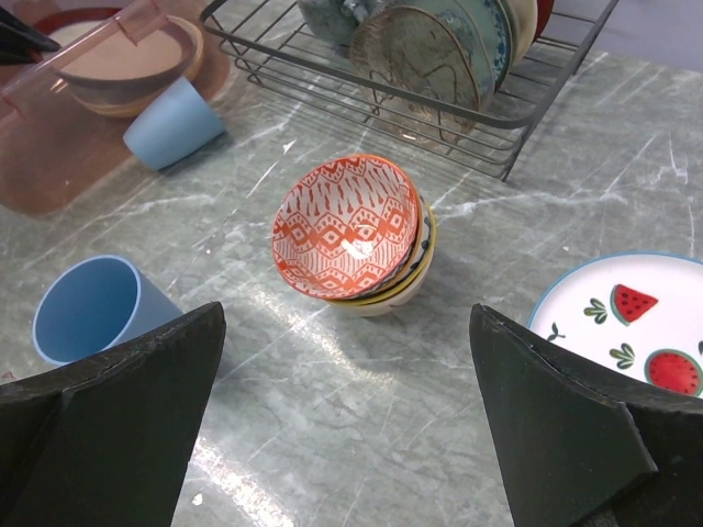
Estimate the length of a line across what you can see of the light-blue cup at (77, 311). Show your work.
Physical size: about 9.0 cm
Opposite edges: (33, 329), (150, 282)
Apparent size = sqrt((150 - 33)^2 + (329 - 282)^2) = 126 px
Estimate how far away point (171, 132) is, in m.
0.507
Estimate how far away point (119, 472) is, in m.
0.087
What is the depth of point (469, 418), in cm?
35.0
